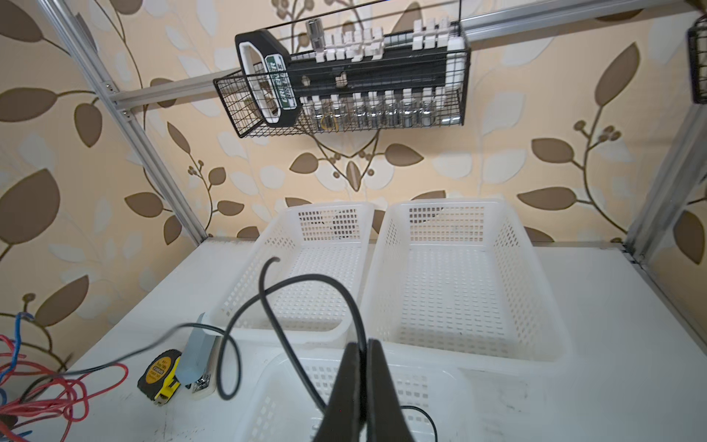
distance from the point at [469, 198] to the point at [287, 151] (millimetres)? ~445 mm
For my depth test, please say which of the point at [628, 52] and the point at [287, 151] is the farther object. the point at [287, 151]
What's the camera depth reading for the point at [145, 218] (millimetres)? ~718 mm
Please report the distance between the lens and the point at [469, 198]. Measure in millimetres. ~563 mm
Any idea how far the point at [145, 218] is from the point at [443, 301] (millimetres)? ~835 mm
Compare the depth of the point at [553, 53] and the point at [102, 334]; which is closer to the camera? the point at [553, 53]
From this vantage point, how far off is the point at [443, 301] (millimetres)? ~473 mm
